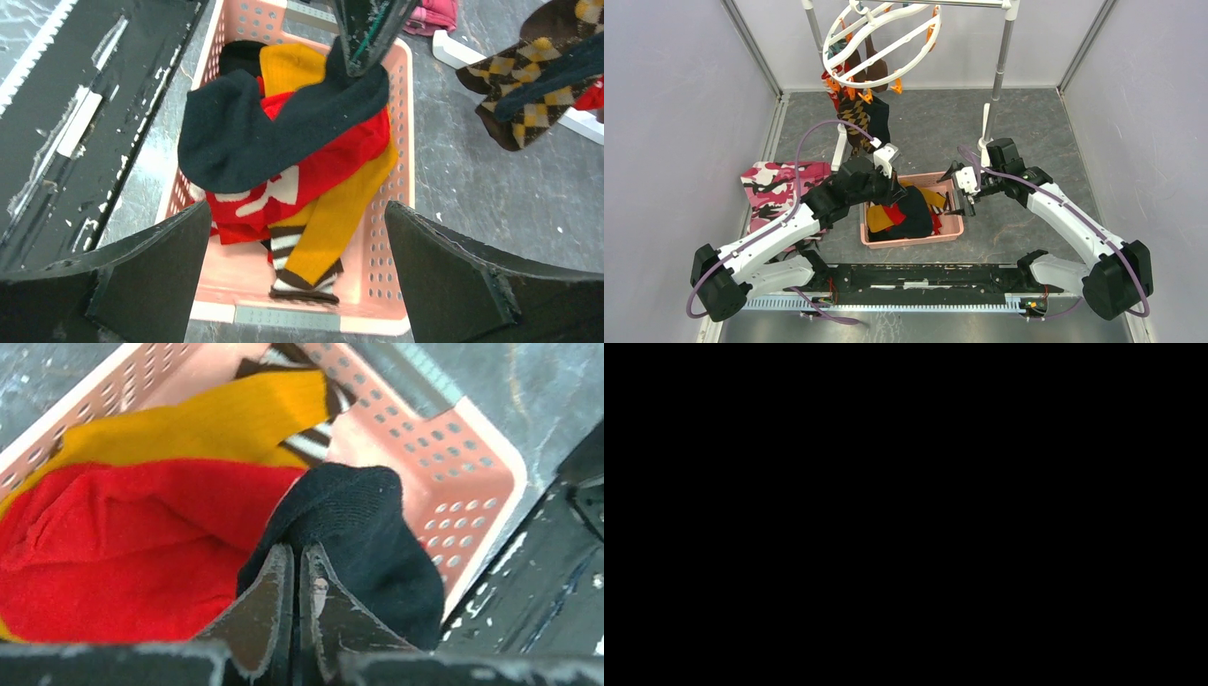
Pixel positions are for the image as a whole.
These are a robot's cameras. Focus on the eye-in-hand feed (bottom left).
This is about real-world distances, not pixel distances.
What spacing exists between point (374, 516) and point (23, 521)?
0.514ft

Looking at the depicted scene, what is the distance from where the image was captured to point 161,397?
30.5 centimetres

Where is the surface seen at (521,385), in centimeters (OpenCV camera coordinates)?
(18.4, -10.7, 41.0)

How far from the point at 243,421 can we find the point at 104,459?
0.244ft

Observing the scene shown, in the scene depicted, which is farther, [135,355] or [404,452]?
[404,452]

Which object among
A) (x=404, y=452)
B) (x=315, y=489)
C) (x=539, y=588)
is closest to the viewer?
(x=315, y=489)

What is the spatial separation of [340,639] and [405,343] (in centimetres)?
23.2

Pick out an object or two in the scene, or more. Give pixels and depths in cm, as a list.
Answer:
- red sock [132, 544]: 23.7 cm
- yellow sock [201, 430]: 26.2 cm
- black sock [363, 523]: 15.5 cm

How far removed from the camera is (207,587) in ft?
0.822

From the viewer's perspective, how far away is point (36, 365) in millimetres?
287

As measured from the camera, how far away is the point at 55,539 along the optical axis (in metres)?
0.218

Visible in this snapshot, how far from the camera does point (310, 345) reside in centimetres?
31.7

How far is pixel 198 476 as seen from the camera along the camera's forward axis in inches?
9.61

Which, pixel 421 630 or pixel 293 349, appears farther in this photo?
pixel 293 349

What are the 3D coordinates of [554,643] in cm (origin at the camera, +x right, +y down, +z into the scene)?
(19.7, 10.0, 39.3)

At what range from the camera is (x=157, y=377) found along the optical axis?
0.289 meters

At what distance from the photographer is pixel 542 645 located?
0.389m

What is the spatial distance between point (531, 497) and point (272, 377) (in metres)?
0.243
